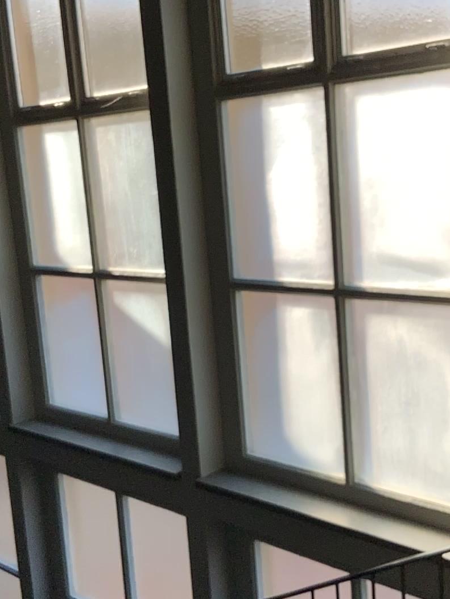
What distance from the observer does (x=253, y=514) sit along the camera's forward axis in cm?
405

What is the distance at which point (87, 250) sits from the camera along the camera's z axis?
16.3 feet

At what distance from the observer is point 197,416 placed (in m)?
4.28

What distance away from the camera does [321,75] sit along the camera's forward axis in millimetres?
3529

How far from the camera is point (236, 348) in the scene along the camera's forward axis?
14.0 ft

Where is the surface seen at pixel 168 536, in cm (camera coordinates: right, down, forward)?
(-29, 122, 470)

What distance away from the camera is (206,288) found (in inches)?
166

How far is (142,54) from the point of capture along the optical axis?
4.16 meters

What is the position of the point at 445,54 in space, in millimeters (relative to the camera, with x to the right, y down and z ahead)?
(769, -856, 3209)

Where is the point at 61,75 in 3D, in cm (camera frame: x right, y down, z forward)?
(-85, -116, 478)

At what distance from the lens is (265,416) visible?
4231 mm

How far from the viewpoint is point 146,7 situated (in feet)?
13.4
